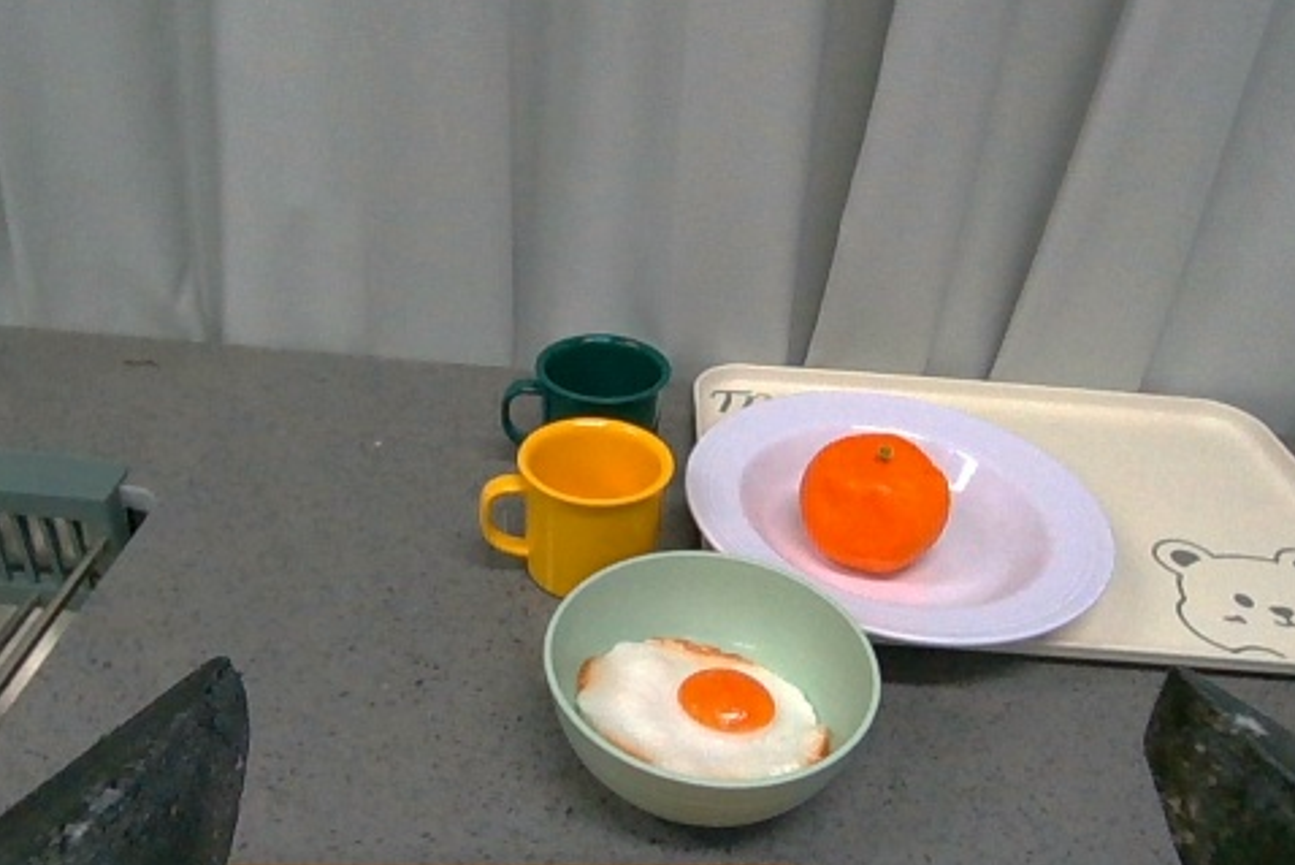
Prompt: Within the frame, could more equal-width items be lined up side by side to the left of the orange near (x=876, y=500) than to its right?
(a) yes
(b) no
Response: a

Prompt: If this photo were cropped to just its right half, would most of the orange near (x=876, y=500) survive the crop?
(a) no
(b) yes
Response: b

Prompt: Poking the plate near (x=1020, y=559) so it moves toward the image's vertical centre line: left or right side?
(a) right
(b) left
Response: a

